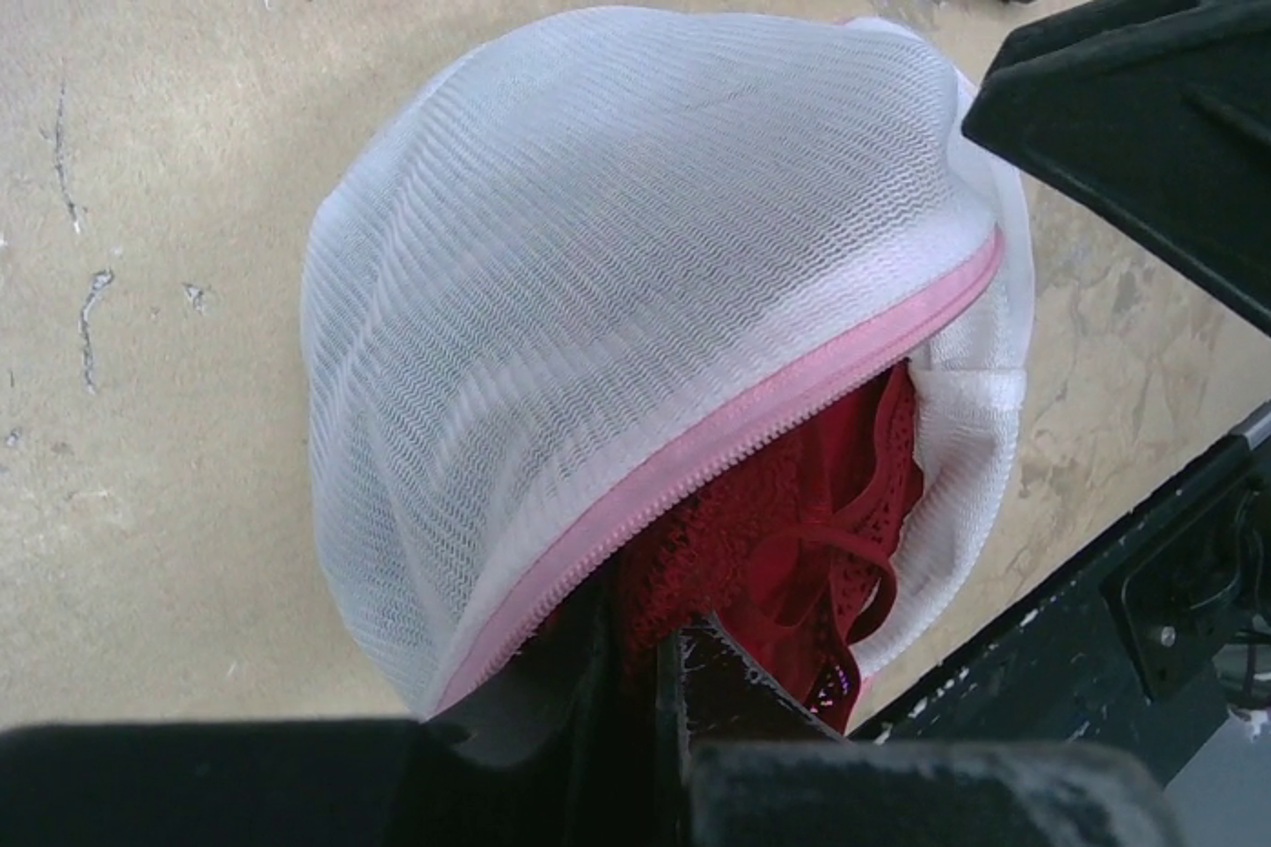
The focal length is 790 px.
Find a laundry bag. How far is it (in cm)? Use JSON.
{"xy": [671, 259], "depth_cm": 11.2}
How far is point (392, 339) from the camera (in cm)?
13.9
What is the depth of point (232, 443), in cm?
20.7
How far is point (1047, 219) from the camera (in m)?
0.338
